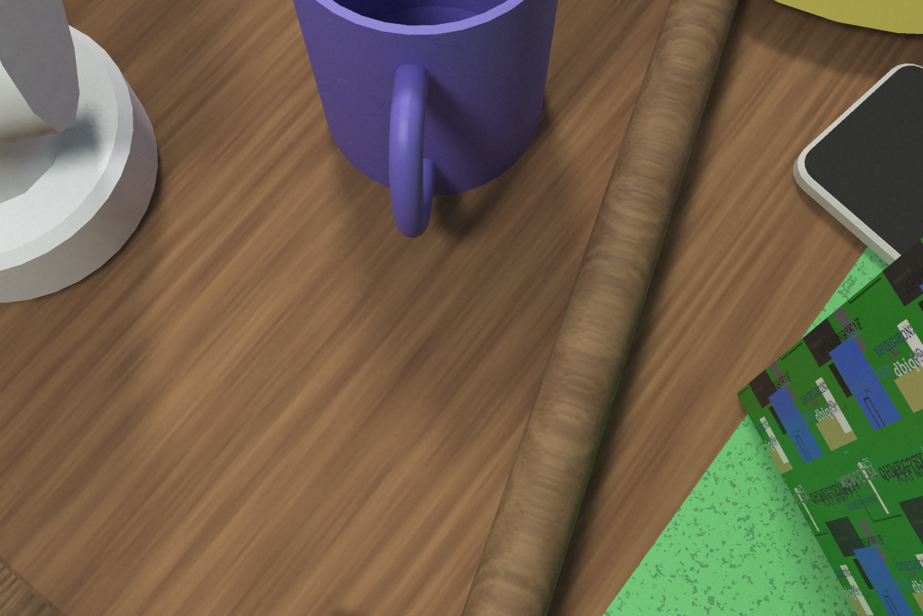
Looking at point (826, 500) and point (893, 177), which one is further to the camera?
point (893, 177)

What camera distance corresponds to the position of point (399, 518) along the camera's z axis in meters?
0.307

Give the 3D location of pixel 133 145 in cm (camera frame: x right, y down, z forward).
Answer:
(-11.5, -5.7, 32.1)

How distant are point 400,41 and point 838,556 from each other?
20.9 centimetres

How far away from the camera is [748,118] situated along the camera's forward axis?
356 millimetres

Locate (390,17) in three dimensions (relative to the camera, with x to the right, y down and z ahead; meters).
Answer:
(-0.029, -0.117, 0.367)

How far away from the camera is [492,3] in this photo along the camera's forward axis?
35.6 cm

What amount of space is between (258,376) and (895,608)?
0.710ft

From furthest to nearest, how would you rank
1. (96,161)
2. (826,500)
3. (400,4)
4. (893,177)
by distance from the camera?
(400,4) → (893,177) → (96,161) → (826,500)

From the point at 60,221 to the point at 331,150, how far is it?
0.101 metres

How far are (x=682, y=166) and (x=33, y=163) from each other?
0.730 feet

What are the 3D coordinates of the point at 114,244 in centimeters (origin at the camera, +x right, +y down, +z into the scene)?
(-12.6, -2.3, 33.0)

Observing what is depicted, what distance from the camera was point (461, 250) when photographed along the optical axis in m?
0.338

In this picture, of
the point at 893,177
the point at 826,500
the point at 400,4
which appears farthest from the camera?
the point at 400,4

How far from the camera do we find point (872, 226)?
331 millimetres

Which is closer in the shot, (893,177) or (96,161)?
(96,161)

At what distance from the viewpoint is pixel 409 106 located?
25.8cm

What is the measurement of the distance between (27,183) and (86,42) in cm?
6.0

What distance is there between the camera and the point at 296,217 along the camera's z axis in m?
0.343

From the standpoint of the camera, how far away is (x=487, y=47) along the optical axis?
26.3cm

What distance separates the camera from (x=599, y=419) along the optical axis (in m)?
0.295

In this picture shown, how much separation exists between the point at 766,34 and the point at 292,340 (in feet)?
0.737
